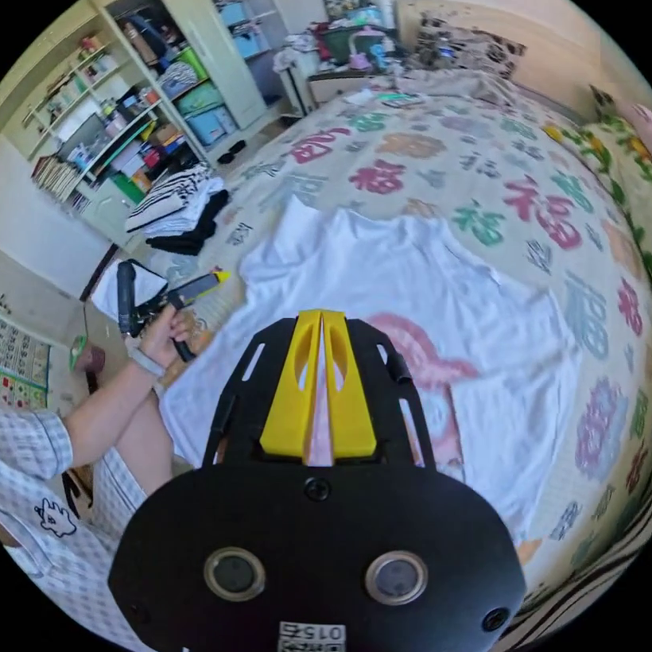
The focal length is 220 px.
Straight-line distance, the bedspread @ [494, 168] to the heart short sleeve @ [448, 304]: 409 mm.
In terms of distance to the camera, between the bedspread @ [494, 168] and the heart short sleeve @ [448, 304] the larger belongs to the bedspread.
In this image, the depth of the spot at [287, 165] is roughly 506 mm.
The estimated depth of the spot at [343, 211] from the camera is 385 mm.
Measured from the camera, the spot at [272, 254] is 401 mm away.
